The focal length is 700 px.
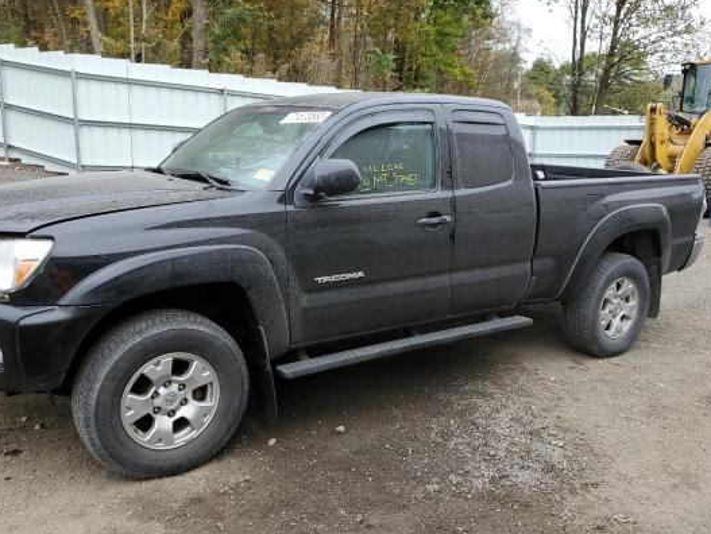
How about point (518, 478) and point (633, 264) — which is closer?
point (518, 478)

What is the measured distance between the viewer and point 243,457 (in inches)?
148

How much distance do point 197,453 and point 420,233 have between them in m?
1.80

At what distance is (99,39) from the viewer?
70.0ft

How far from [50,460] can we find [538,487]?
2545 mm

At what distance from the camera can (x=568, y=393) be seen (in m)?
4.86

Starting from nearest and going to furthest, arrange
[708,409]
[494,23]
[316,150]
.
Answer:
[316,150]
[708,409]
[494,23]

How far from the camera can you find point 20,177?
42.6ft

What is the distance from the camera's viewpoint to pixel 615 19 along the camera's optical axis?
1035 inches

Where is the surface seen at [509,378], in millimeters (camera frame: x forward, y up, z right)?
(5089, -808, 1114)

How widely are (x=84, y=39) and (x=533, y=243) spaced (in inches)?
1086

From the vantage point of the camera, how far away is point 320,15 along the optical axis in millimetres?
26684

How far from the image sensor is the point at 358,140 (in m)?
4.12

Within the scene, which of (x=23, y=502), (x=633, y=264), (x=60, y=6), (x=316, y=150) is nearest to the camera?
(x=23, y=502)

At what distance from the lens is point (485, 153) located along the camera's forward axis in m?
4.69

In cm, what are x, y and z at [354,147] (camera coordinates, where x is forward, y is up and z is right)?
(410, 69, -1)

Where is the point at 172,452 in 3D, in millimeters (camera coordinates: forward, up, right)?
(3482, -933, -923)

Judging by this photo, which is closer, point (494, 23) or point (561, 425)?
point (561, 425)

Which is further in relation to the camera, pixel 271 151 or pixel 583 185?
pixel 583 185

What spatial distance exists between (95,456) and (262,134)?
2.08 meters

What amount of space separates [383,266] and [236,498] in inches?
60.7

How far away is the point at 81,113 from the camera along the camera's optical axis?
42.9ft

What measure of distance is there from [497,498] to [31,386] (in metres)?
2.29
